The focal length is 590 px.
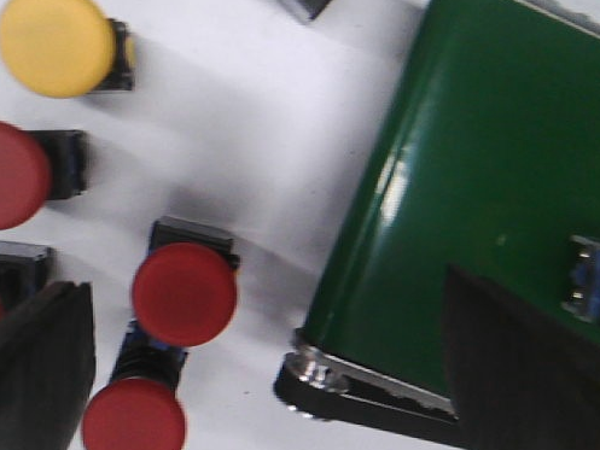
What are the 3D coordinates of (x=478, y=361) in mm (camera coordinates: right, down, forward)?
(30, 23, 106)

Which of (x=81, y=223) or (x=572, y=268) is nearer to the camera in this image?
(x=572, y=268)

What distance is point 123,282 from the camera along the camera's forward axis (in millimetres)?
284

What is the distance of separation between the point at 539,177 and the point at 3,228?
0.647 feet

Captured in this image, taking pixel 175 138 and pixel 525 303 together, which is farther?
pixel 175 138

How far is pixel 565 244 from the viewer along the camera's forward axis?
0.784 feet

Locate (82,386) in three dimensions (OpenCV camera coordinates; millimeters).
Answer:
(-40, 29, 109)

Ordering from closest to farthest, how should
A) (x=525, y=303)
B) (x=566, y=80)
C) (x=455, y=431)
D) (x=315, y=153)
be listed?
1. (x=525, y=303)
2. (x=566, y=80)
3. (x=455, y=431)
4. (x=315, y=153)

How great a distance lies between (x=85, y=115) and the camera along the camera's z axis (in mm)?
268

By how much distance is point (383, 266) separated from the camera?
0.228m

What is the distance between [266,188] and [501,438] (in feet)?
0.664

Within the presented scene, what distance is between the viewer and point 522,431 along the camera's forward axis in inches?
3.57

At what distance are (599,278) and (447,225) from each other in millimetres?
59

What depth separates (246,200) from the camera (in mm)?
286

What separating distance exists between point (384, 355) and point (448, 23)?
12.7cm

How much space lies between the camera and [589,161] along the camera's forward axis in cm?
23.5

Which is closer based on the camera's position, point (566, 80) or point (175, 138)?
point (566, 80)

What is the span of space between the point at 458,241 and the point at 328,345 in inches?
2.49

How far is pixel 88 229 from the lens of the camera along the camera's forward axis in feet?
0.910

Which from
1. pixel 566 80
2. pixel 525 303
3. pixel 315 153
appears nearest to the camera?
pixel 525 303

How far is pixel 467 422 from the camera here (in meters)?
0.108

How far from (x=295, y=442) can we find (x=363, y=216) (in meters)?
0.145

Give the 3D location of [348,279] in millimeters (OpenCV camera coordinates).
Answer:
(18, 20, 228)
